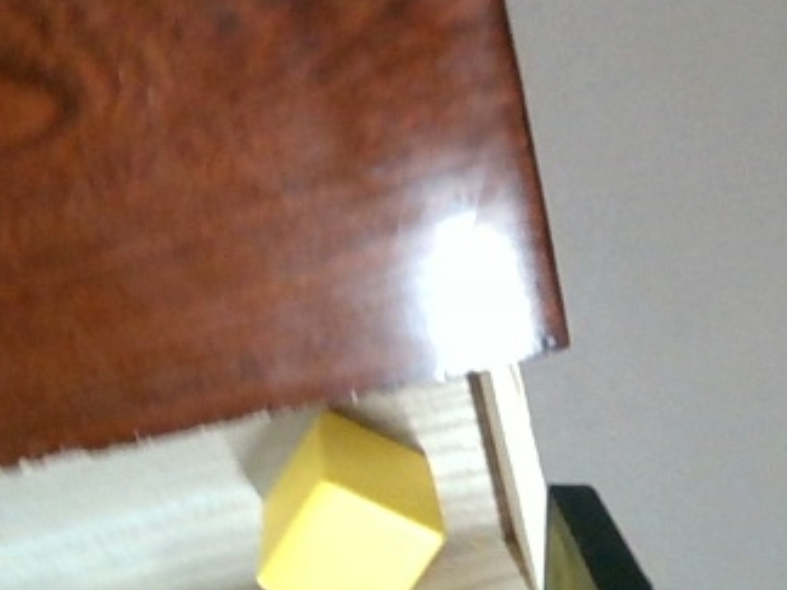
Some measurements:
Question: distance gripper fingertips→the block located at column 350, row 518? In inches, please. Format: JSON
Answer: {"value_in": 6.6}

